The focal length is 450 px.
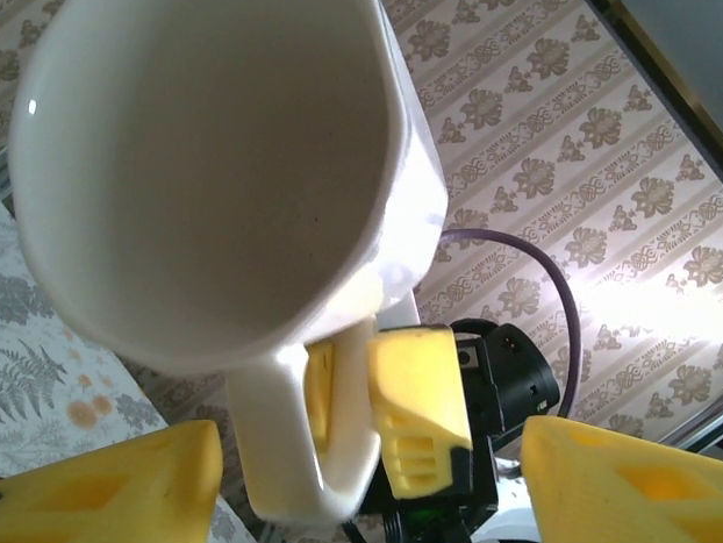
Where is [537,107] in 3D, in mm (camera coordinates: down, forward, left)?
(-266, 730, -285)

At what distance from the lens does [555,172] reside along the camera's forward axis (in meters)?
0.731

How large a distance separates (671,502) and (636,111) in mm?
830

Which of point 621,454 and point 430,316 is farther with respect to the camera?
point 430,316

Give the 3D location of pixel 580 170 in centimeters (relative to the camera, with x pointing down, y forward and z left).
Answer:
(-16.4, 73.0, -35.6)

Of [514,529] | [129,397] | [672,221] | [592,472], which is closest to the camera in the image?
[592,472]

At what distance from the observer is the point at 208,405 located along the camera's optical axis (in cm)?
75.4

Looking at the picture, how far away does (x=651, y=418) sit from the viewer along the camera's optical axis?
28.93 inches

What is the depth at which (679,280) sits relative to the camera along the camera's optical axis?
72.6 centimetres

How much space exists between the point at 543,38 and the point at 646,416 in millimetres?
640

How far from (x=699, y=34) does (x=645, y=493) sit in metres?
2.209

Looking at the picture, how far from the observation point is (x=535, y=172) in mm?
732

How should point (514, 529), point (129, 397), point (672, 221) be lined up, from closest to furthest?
point (514, 529)
point (129, 397)
point (672, 221)

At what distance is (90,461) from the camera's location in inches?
2.86

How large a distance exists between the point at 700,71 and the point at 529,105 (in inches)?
60.98

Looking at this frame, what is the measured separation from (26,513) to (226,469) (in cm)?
77.5

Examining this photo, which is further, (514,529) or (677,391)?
(677,391)

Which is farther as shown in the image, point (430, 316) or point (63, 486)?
point (430, 316)

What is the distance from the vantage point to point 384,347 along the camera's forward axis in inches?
5.05

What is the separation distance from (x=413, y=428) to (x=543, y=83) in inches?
29.41

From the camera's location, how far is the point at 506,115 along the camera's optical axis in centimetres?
73.1

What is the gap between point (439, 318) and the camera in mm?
742

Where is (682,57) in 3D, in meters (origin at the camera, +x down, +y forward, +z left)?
(-0.849, 1.778, -1.276)
